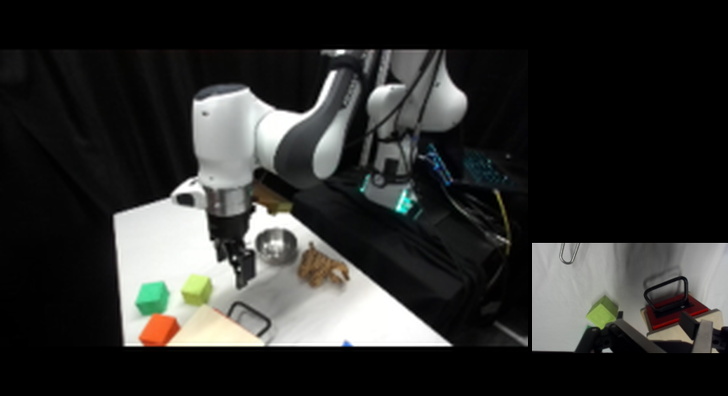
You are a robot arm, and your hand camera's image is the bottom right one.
The surface at (595, 303) is how far from the camera? A rough figure will do.
=> About 0.30 m.
In this picture, how far from the camera is the surface at (579, 332)? A rough figure will do.
=> About 0.35 m.
The surface at (721, 292) and the lime block at pixel (601, 312): which is further from the camera?
=> The surface at (721, 292).
Report the point-to-point distance between the lime block at pixel (601, 312) and the surface at (595, 303). A rough figure will do.
=> About 0.05 m.
Say how far the surface at (567, 296) is from the drawer at pixel (676, 318). A rough figure will do.
=> About 0.29 m.
Find the depth of the surface at (613, 266). A rough figure will do.
=> About 0.27 m.
distance from camera to the drawer at pixel (676, 318)? A rough figure will do.
=> About 0.22 m.
Is the camera more than 0.2 m away from the surface at (624, 313)? (yes/no)
=> Yes.
